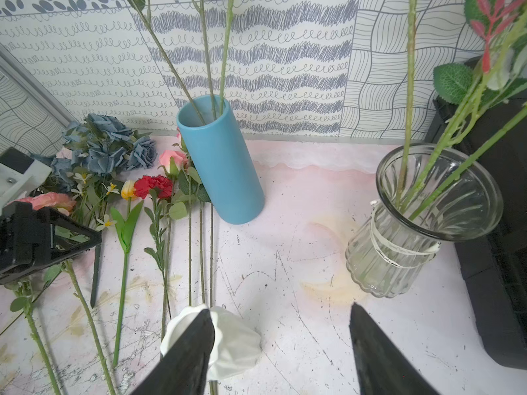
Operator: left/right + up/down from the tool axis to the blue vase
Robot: left by 8.3 centimeters / up by 1.0 centimeters
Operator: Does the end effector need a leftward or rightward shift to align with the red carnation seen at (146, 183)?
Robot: left
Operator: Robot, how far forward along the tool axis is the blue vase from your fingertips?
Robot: ~22.1 centimeters
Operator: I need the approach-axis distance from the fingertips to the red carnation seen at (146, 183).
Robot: ~33.4 centimeters
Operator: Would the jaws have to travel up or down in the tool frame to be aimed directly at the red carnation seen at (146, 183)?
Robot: down
